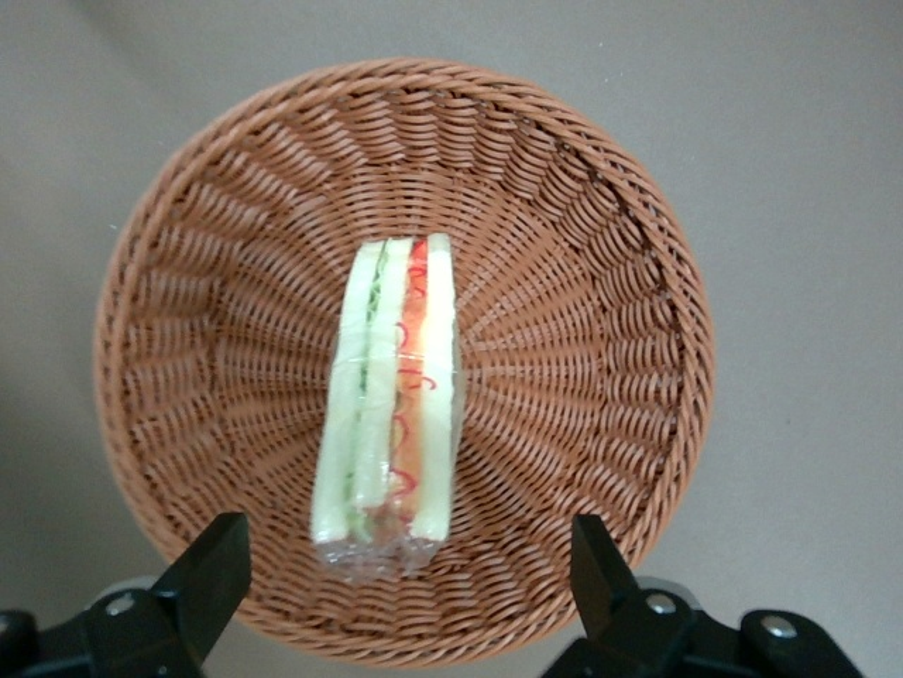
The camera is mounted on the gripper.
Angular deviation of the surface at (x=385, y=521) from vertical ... 78°
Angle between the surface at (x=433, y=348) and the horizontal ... 40°
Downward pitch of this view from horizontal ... 84°
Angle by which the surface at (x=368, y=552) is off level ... 30°
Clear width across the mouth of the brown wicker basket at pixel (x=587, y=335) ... 10.9 in
